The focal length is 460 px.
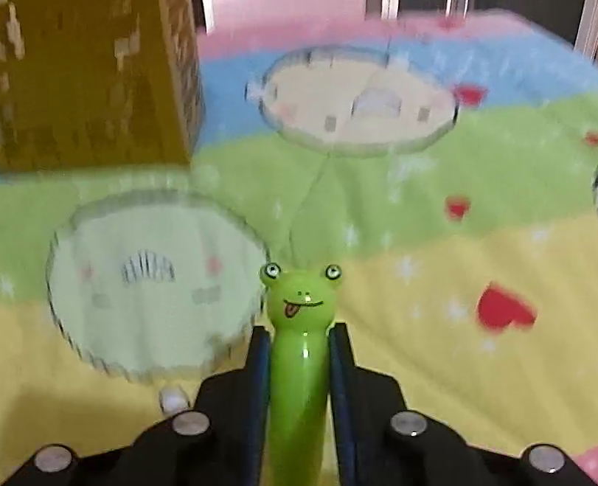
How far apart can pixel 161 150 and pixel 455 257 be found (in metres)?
0.184

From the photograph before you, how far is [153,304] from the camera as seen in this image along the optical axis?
20.2 centimetres

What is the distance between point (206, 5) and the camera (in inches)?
41.59

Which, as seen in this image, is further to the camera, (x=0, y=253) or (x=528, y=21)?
(x=528, y=21)

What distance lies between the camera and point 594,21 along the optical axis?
0.974 m

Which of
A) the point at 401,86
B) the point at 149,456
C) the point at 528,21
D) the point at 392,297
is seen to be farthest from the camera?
the point at 528,21

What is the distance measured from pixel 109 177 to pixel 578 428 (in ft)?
0.944

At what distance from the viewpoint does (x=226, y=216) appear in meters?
0.242

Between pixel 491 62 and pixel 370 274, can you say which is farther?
pixel 491 62

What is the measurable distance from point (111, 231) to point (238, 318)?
3.60 inches

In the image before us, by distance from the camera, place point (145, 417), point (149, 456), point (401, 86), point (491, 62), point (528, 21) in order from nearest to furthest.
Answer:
1. point (149, 456)
2. point (145, 417)
3. point (401, 86)
4. point (491, 62)
5. point (528, 21)

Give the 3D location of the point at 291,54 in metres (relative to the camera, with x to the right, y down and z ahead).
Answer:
(-0.006, -0.162, 0.368)

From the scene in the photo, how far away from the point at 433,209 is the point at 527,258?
57 millimetres

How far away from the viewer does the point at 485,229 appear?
0.221 meters

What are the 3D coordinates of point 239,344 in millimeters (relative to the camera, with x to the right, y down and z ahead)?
(-25, 43, 190)

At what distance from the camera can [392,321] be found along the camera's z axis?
192 mm

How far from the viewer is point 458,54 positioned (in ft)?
1.193

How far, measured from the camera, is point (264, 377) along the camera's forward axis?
9.6 cm

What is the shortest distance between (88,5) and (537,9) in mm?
1412

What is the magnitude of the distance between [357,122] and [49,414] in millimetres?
249

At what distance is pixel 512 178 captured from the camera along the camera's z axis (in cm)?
24.6

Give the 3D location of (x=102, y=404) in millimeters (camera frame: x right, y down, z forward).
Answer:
(-81, 68, 168)

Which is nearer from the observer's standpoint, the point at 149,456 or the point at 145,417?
the point at 149,456
